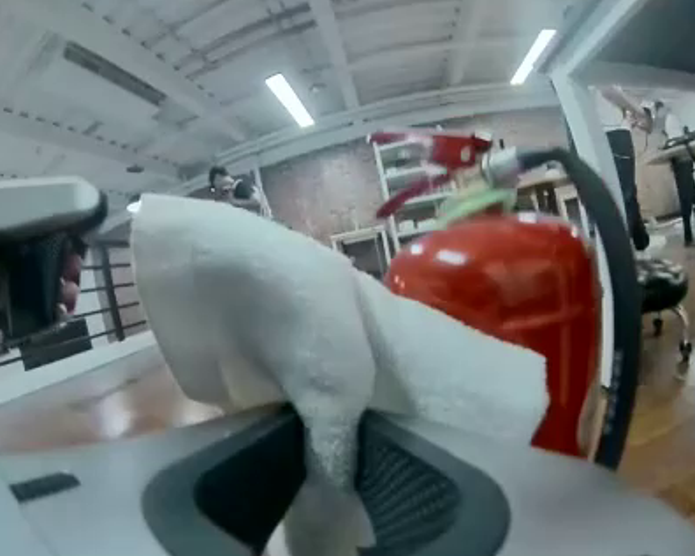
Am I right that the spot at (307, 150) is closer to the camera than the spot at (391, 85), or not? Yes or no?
no

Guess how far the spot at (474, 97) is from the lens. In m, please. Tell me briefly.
The camera is 3.48 m from the spot at (474, 97).

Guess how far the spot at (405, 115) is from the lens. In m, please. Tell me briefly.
It's roughly 3.78 m from the lens.

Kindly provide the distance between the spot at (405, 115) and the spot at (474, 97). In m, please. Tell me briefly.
Around 1.15 m, point to point.

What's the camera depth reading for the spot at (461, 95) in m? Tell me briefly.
Estimated at 3.43 m.

